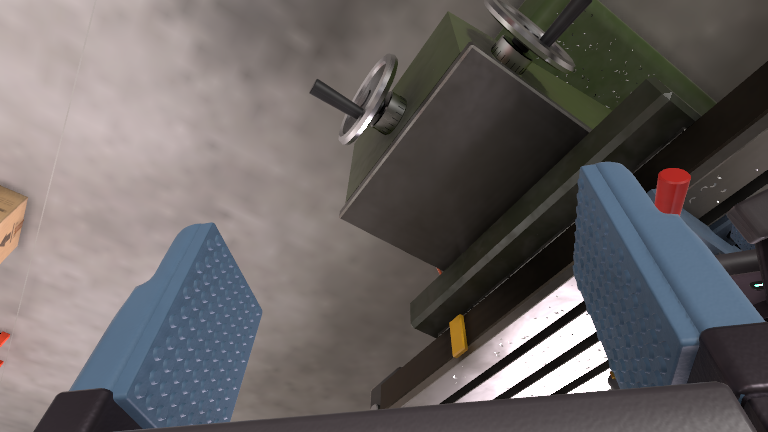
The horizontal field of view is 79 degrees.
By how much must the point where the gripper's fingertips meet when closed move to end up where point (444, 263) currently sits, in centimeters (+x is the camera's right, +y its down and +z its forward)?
(10.2, 7.5, 69.2)

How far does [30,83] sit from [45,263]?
93.5 cm

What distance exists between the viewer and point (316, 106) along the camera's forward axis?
5.371ft

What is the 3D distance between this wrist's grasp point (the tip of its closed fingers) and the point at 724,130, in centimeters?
54.8

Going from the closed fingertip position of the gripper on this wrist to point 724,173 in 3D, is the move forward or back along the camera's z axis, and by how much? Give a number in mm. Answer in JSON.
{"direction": "forward", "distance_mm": 380}

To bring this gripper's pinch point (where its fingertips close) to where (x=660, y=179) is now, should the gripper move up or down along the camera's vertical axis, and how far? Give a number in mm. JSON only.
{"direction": "up", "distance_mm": 42}

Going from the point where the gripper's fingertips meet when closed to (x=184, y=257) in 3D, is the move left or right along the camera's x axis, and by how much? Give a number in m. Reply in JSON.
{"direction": "left", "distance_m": 0.054}

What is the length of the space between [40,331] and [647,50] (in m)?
3.013

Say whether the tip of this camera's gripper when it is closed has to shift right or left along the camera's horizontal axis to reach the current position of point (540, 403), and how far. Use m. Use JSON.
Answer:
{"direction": "right", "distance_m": 0.016}

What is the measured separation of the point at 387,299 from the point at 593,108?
147.6cm

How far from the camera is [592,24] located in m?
1.253

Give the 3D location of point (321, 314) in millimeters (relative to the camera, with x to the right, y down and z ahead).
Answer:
(-312, 492, 2327)

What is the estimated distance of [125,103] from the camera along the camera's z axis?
1650mm

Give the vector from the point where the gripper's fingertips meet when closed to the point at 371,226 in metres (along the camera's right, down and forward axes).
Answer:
(-0.025, 0.008, 0.644)

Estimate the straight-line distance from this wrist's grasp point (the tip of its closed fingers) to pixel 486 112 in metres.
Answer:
0.552

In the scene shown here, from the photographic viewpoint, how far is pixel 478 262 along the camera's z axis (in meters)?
0.740

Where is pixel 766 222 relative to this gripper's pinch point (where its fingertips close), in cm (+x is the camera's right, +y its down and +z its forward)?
(21.5, -0.5, 13.6)

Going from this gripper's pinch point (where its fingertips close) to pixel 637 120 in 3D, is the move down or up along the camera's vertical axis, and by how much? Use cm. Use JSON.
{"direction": "up", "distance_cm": 12.8}

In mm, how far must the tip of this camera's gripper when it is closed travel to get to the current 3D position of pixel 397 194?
604

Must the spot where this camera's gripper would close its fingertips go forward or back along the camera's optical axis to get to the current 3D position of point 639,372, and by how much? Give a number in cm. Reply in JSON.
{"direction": "back", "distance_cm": 4.1}
